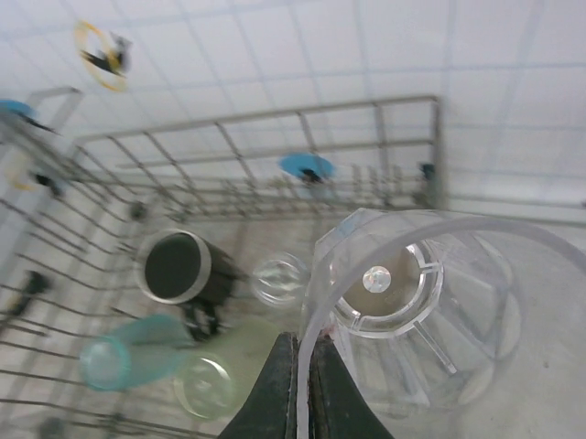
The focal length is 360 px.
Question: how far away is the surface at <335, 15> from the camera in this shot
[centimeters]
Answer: 33.3 cm

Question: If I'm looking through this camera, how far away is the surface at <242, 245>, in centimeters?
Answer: 54.1 cm

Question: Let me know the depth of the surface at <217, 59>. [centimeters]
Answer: 41.9 cm

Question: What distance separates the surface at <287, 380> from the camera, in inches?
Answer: 2.6 in

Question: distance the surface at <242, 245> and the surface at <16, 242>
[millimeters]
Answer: 519 mm

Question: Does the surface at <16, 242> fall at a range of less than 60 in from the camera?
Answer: Yes

